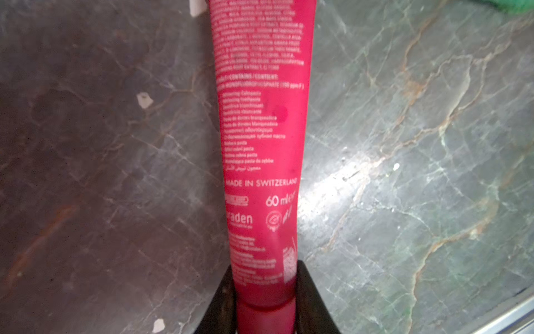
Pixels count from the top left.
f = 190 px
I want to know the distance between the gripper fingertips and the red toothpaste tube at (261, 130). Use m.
Around 0.07 metres, I'd say.
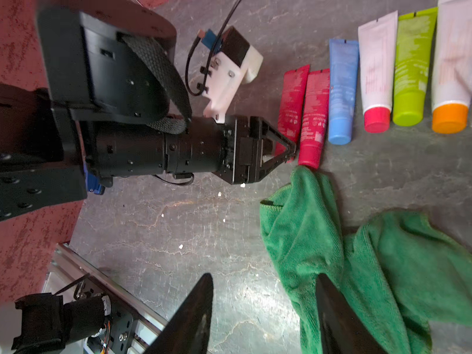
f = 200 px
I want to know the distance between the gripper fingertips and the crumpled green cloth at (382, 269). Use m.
Around 0.17 metres, I'd say.
